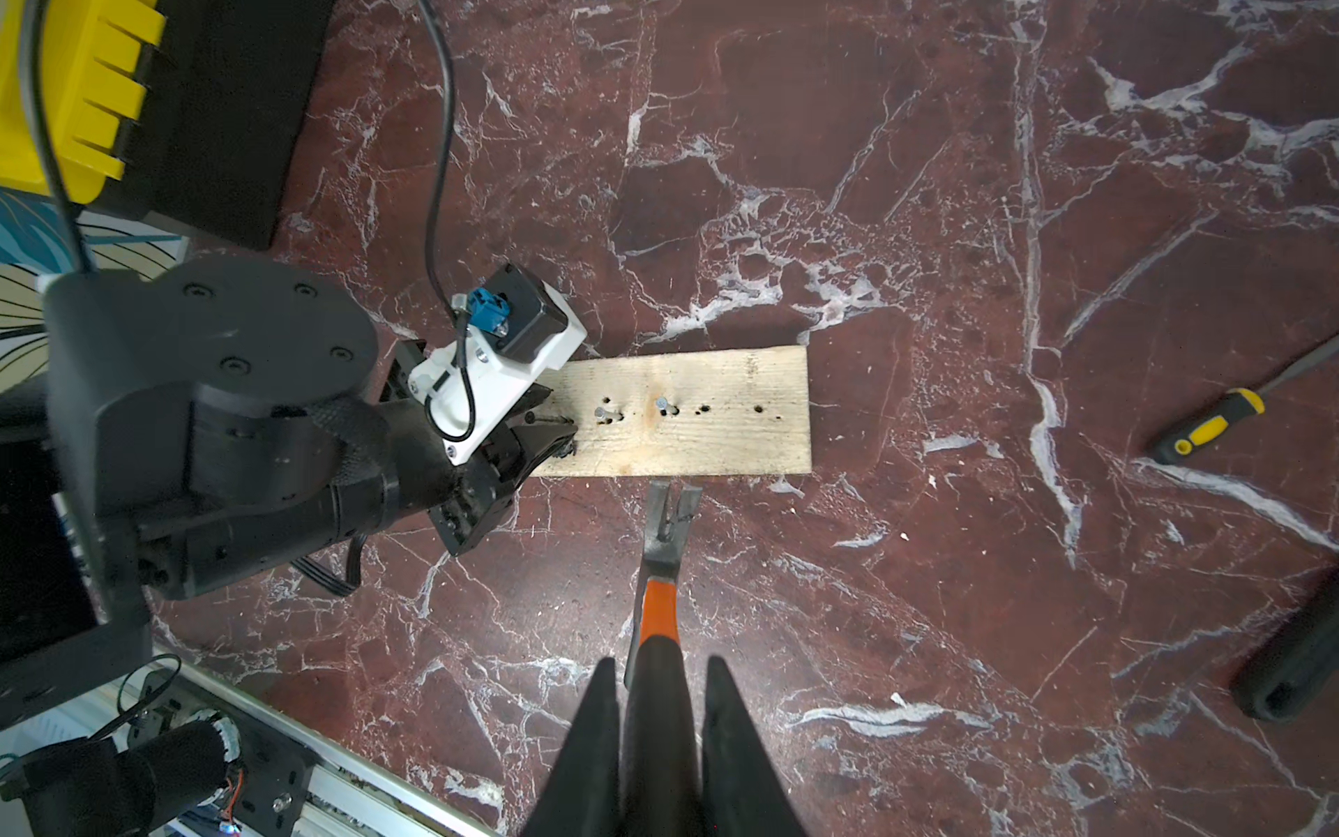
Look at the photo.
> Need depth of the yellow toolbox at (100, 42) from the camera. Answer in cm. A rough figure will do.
33 cm
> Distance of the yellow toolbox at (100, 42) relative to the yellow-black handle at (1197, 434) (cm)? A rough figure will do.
76 cm
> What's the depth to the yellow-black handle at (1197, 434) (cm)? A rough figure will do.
28 cm
